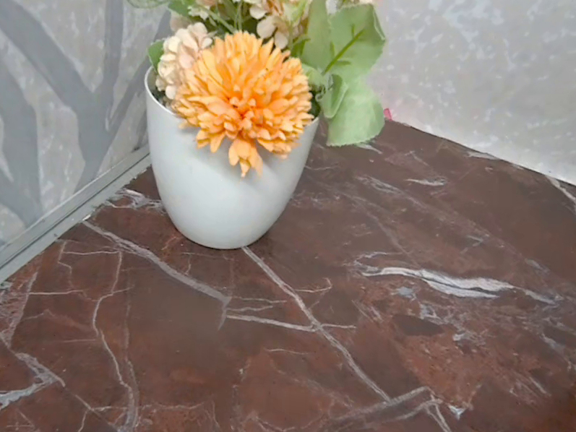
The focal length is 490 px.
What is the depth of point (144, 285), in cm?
27.3
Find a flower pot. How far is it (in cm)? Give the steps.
Location: (226, 208)
Opposite edges: (150, 151), (292, 194)
Size in pixels = sqrt((292 - 150)^2 + (194 - 151)^2) = 148 px
Actual size ≈ 8.3 cm
Depth = focal length * actual size / size in pixels = 490 * 8.3 / 148 = 27.5 cm
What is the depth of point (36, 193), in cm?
36.2
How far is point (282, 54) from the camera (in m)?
0.225
